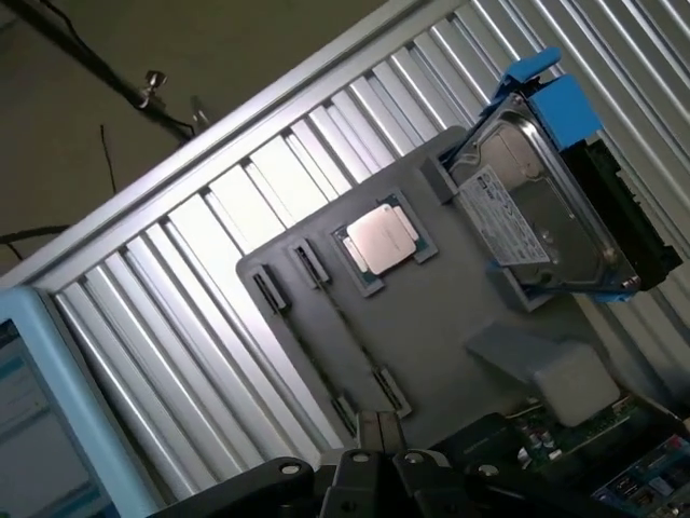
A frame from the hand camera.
### The spot at column 246, row 235: less than 20in from camera?
yes

### Estimate how far from the lens the spot at column 154, row 48 is.
50.5in

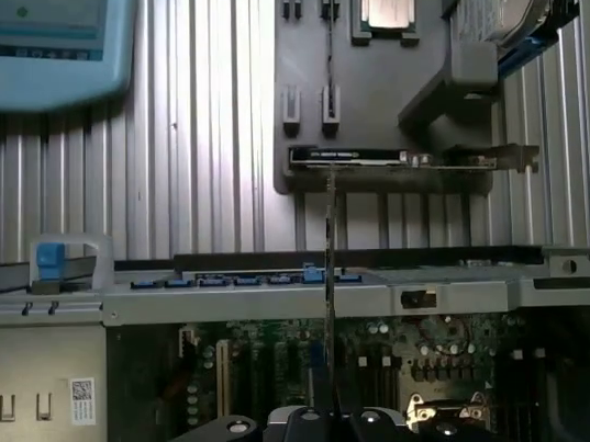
### The spot at column 464, row 187: less than 10in from camera?
no

### Estimate how far from the lens the spot at column 425, row 301 is.
9.4in

